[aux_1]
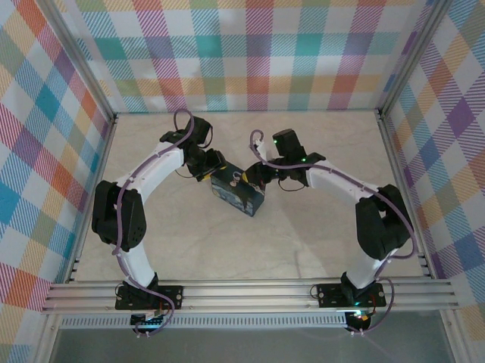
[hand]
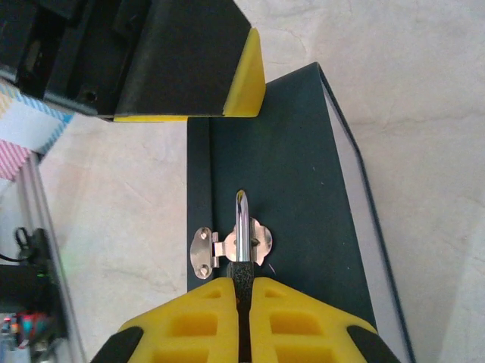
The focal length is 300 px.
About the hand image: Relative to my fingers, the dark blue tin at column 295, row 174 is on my right.
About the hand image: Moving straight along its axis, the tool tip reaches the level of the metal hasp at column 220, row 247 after 3 centimeters.
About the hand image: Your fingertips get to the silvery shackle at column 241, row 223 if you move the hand 0 centimeters left, 1 centimeter up and 2 centimeters forward.
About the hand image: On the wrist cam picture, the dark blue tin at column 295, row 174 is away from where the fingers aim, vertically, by 2 centimeters up.
